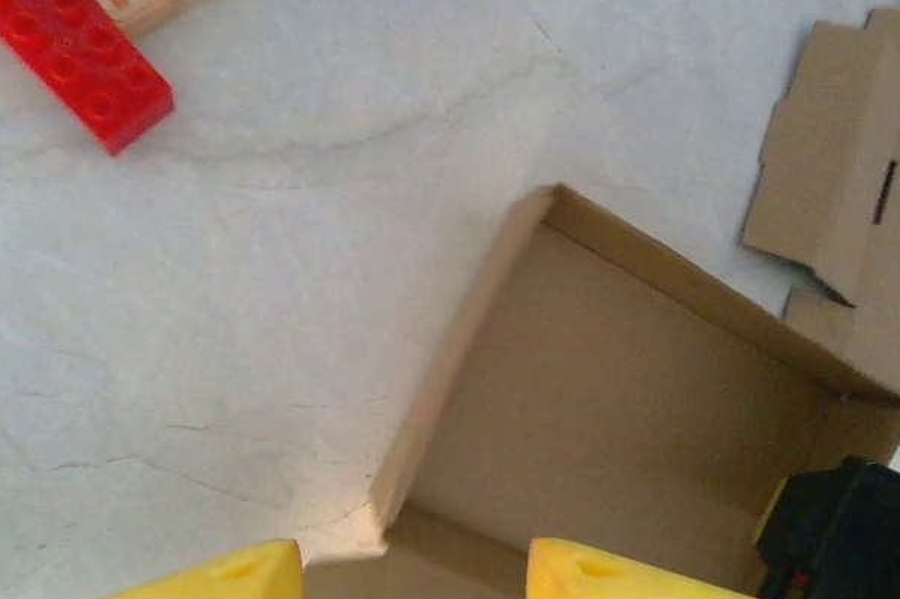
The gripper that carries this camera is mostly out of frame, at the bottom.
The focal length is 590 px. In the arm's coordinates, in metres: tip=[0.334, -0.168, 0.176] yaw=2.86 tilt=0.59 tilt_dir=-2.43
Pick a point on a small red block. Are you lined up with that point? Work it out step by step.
Small red block: at (56, 29)
Spot straight below the gripper: (281, 445)
Offset right in the image ≈ -0.078 m
Offset up in the image ≈ 0.146 m
Image right, in the arm's axes = (cos(yaw), sin(yaw)) = (cos(2.86), sin(2.86)) = (-0.961, 0.278)
Image up, in the arm's axes = (-sin(yaw), cos(yaw)) = (-0.278, -0.961)
Move = offset right × image right + offset up × image up = -0.078 × (-0.961, 0.278) + 0.146 × (-0.278, -0.961) = (0.034, -0.162) m
Goal = tip + move = (0.334, -0.168) + (0.034, -0.162) = (0.368, -0.330) m
Length of the move = √(0.034² + (-0.162)²) = 0.166 m
Lined up (within 0.02 m)? 0.166 ≥ 0.02, so no
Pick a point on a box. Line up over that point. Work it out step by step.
Box: at (610, 404)
Spot straight below the gripper: (281, 445)
Offset right in the image ≈ 0.153 m
Offset up in the image ≈ 0.012 m
Image right, in the arm's axes = (cos(yaw), sin(yaw)) = (cos(2.86), sin(2.86)) = (-0.961, 0.278)
Image up, in the arm's axes = (-sin(yaw), cos(yaw)) = (-0.278, -0.961)
Move = offset right × image right + offset up × image up = 0.153 × (-0.961, 0.278) + 0.012 × (-0.278, -0.961) = (-0.150, 0.031) m
Goal = tip + move = (0.334, -0.168) + (-0.150, 0.031) = (0.184, -0.137) m
Length of the move = √((-0.150)² + 0.031²) = 0.153 m
Already lined up (within 0.02 m)? 0.153 ≥ 0.02, so no
